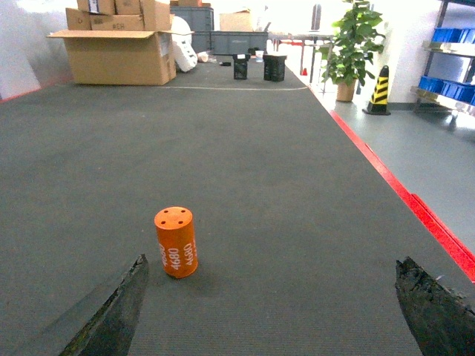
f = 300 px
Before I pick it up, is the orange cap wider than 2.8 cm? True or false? True.
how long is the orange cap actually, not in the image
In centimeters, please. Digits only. 9.0
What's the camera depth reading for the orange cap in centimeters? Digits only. 34.3
